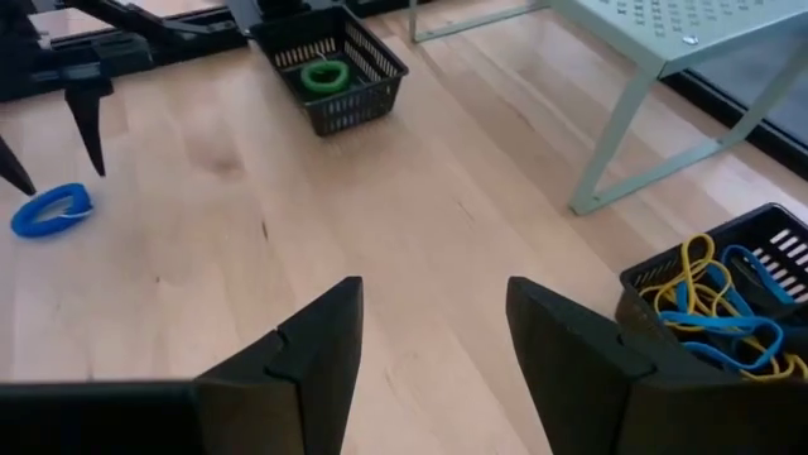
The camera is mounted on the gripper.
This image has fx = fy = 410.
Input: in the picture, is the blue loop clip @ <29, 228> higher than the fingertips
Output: Yes.
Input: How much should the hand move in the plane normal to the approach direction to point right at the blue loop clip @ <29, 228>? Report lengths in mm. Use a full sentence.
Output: The gripper should go 320 mm to the left and 65 mm down.
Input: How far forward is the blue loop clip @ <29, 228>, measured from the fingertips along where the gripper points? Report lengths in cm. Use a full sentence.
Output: The approach-axis offset between the TCP and the blue loop clip @ <29, 228> is 21.8 cm.
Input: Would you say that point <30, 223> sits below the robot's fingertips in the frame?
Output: No.
